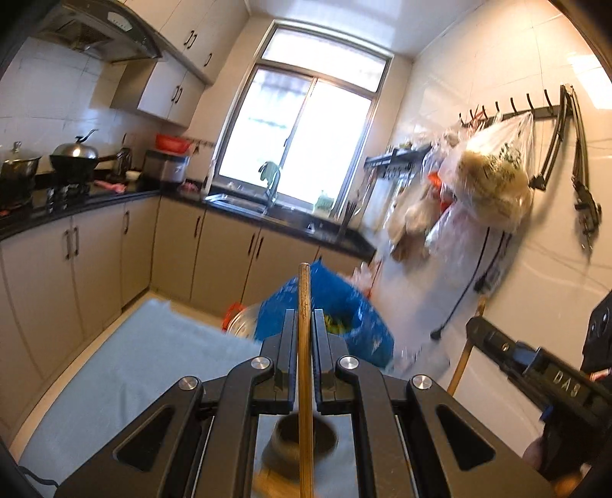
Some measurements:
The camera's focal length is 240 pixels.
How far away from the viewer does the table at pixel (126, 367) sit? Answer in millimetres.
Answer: 284 millimetres
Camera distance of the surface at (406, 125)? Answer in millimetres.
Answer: 1436 millimetres
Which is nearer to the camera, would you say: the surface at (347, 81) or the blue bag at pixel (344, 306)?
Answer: the blue bag at pixel (344, 306)
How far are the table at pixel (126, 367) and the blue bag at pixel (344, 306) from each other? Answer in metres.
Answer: 0.691 metres
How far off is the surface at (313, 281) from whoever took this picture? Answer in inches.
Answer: 30.3 inches
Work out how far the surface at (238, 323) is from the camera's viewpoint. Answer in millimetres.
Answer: 837 millimetres
